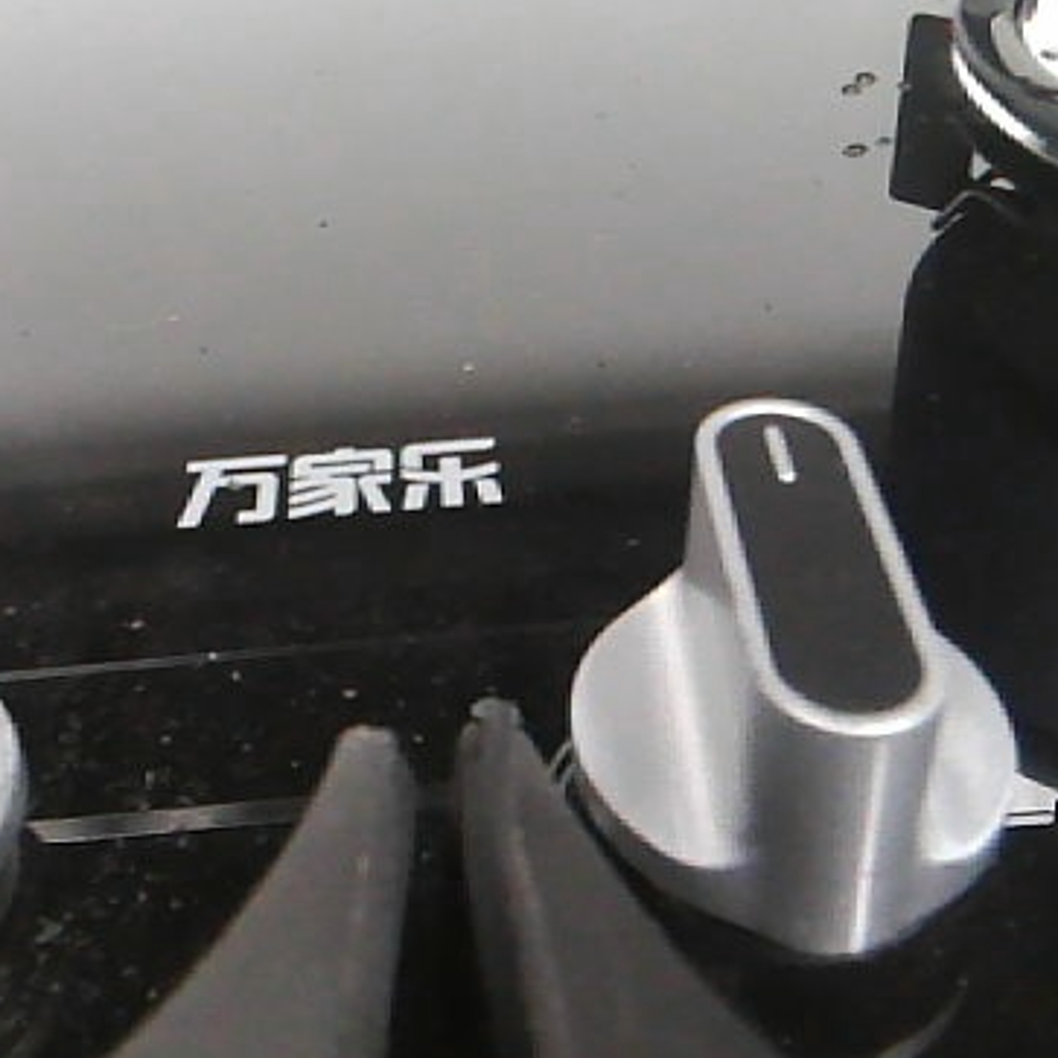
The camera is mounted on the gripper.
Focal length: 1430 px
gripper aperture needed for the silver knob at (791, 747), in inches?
1.5 inches.
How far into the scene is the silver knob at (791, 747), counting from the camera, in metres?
0.119 metres.
